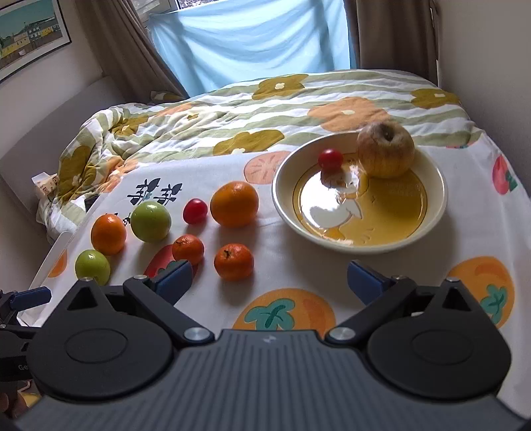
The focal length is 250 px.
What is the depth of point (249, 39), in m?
1.33
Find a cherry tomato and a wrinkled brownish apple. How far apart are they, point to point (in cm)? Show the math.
Cherry tomato: pixel (196, 210), depth ≈ 30.7 cm
Wrinkled brownish apple: pixel (386, 147), depth ≈ 24.3 cm
Gap in the image plane ≈ 23.1 cm
Depth gap = 30.7 − 24.3 = 6.4 cm
Total distance = √(gap in the image plane² + depth gap²) = √(23.1² + 6.4²) = 24.0 cm
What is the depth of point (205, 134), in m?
0.97
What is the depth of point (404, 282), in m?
0.08
